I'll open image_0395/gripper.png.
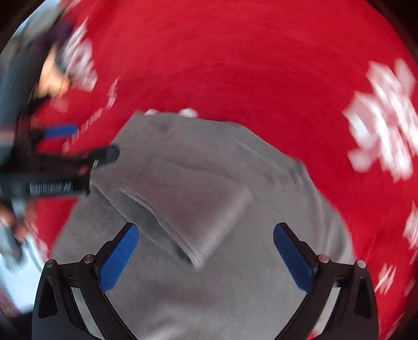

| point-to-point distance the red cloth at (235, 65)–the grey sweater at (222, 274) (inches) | 11 |
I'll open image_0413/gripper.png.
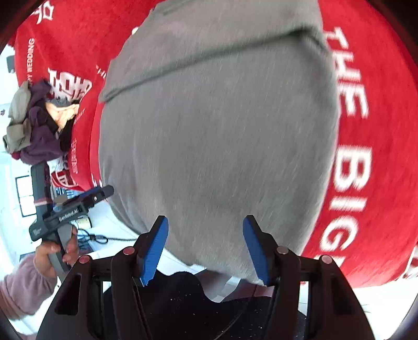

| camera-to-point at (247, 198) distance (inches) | 5 |
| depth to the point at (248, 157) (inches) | 5 |
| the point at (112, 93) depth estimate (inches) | 10 |
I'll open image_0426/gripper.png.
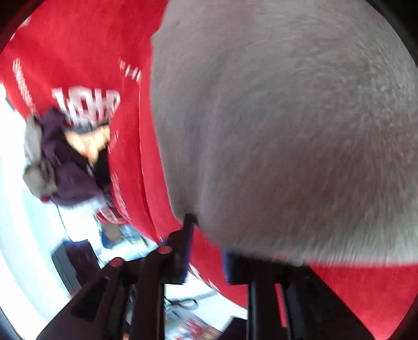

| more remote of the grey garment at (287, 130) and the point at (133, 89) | point at (133, 89) |
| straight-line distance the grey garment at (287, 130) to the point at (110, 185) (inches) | 32 |
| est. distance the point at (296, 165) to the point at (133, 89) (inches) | 16 |
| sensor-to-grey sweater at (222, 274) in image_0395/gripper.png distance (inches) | 7 |
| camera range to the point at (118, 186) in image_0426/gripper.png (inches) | 22 |
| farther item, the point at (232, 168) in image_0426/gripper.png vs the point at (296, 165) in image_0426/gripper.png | point at (232, 168) in image_0426/gripper.png |
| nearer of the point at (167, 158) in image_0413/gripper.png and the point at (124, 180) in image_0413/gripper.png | point at (167, 158) in image_0413/gripper.png |
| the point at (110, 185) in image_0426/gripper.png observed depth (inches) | 28 |
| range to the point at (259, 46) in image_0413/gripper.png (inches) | 4 |
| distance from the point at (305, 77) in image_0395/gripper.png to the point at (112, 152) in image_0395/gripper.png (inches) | 10 |
